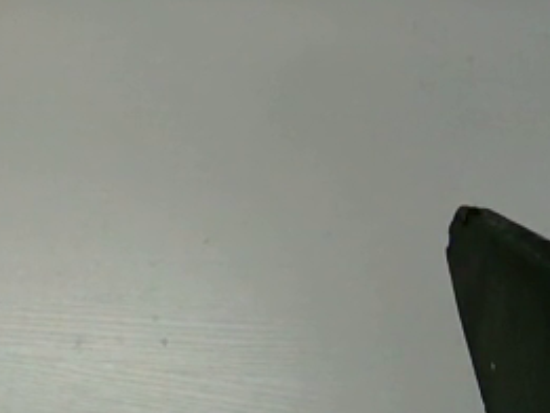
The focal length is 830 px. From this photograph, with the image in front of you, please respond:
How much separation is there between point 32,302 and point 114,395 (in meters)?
0.08

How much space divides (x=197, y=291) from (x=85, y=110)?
172 millimetres

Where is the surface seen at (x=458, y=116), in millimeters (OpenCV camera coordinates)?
(116, -58, 538)

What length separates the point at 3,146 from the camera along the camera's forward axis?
580 millimetres

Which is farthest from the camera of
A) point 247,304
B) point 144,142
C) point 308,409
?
point 144,142

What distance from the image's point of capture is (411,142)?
53.4cm

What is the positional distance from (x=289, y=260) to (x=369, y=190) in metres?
0.07

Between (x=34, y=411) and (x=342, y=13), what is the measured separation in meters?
0.34

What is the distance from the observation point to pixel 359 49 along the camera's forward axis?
57.8 centimetres

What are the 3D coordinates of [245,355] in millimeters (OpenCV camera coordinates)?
(-18, 82, 477)

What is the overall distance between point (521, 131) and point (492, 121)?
0.74 inches

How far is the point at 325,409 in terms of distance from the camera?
1.497ft

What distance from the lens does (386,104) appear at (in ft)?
1.81

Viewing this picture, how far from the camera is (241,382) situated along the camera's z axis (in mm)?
470

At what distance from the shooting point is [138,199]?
21.31 inches

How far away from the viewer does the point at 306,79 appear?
57.1 cm

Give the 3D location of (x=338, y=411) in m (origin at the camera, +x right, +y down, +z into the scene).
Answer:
(0.032, 0.106, 0.455)

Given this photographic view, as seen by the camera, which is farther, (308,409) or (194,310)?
(194,310)

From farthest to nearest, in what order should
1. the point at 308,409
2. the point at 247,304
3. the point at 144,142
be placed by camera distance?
the point at 144,142
the point at 247,304
the point at 308,409

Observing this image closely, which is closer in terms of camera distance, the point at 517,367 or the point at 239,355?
the point at 517,367

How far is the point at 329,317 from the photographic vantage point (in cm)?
48.3

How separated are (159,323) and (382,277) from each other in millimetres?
132

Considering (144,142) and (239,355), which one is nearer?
(239,355)
